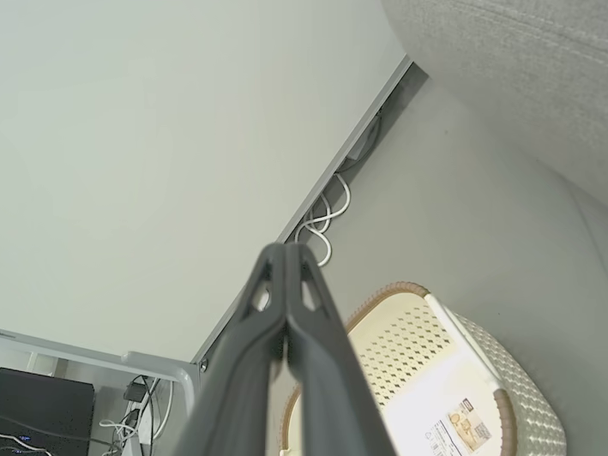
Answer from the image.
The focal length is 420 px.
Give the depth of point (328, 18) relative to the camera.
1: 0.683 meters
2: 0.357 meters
1
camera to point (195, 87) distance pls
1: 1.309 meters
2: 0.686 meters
2
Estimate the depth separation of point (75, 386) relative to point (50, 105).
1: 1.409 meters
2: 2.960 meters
1
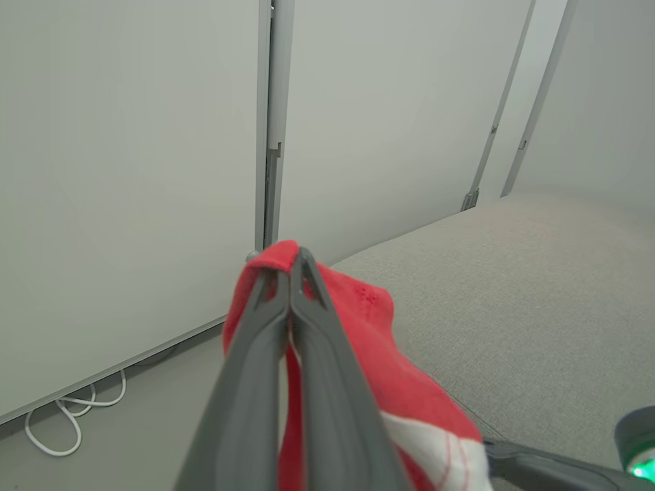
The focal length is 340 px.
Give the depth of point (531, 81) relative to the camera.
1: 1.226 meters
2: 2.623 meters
1
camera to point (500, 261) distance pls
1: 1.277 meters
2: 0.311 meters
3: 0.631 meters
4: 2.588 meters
3
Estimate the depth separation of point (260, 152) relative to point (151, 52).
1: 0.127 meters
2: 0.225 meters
2
